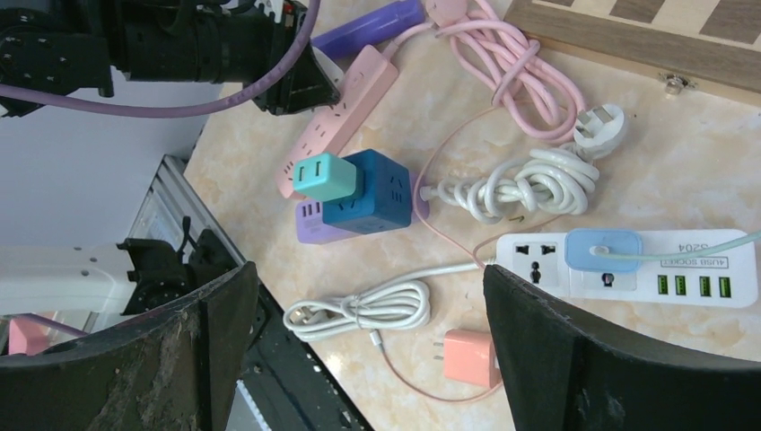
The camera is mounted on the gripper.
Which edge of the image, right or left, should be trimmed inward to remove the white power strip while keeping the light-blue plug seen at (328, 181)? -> right
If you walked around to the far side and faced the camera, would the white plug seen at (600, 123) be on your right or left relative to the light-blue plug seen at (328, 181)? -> left
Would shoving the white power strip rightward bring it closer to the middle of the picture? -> no
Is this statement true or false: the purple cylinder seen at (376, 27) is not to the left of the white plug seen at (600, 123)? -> false
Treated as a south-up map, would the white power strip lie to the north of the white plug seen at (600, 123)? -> yes
